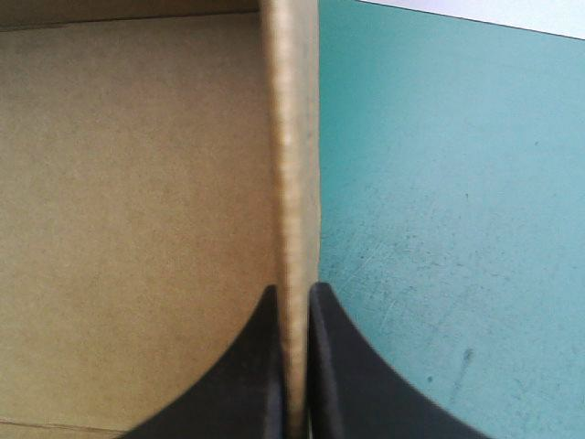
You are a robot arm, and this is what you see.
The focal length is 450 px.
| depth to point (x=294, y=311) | 9.2 centimetres |
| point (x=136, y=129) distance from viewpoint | 17.1 centimetres |
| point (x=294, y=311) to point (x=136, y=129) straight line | 11.0 centimetres |
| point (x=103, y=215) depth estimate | 17.8 centimetres |
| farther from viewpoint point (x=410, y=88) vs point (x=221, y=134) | point (x=410, y=88) |
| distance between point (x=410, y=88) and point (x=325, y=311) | 44.3 centimetres |
